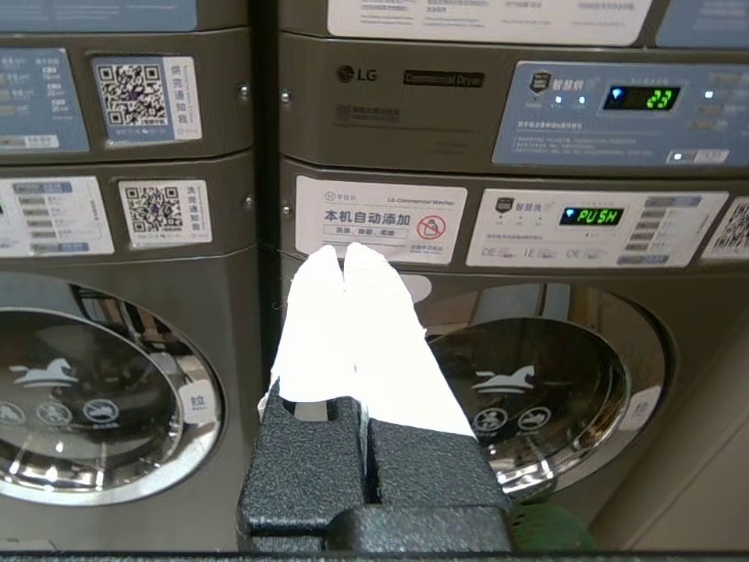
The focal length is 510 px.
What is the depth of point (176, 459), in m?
0.896
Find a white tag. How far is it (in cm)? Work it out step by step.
Pixel: (400, 217)
Edges: (296, 215), (459, 226)
Span in pixels = √((459 − 296)² + (226 − 215)²) = 163 px
Physical span ≈ 18.8 cm
Distance = focal length × physical span ÷ span in pixels = 510 × 18.8 ÷ 163 = 58.8 cm
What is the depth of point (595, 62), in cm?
46.9
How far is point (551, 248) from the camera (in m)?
0.599
